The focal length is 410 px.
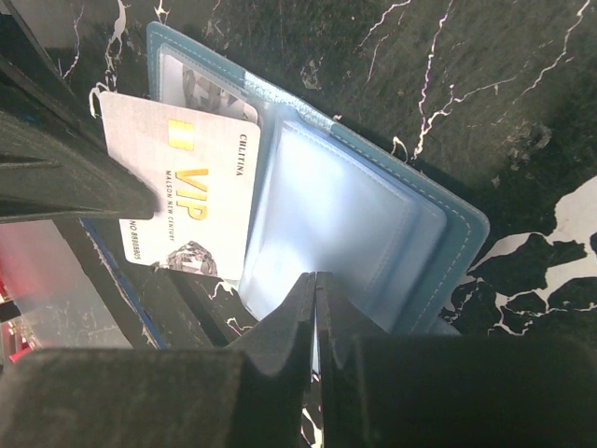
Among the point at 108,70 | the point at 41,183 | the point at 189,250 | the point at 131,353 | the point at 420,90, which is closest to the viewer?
the point at 131,353

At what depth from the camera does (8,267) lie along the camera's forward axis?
60.1 cm

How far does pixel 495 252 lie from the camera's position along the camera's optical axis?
11.1cm

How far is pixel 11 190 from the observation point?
0.156 meters

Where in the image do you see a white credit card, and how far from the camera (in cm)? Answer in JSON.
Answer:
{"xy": [190, 187], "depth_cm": 16.1}

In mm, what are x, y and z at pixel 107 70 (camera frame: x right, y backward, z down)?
(-105, -229, -85)

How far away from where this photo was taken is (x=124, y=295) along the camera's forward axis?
31.5cm

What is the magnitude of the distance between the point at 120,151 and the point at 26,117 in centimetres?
2.9

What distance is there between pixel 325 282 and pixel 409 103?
6.1cm

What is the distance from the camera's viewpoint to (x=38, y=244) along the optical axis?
0.445m

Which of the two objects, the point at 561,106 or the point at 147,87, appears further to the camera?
the point at 147,87

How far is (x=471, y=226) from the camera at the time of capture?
0.110 m

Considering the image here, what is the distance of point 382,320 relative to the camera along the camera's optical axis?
135mm

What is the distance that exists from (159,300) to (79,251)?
11.8 cm

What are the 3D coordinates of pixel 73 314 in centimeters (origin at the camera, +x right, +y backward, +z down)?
(-24.0, -44.3, 9.7)

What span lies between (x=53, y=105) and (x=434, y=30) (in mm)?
127

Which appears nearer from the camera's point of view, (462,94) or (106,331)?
(462,94)

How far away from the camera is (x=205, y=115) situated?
0.141 metres
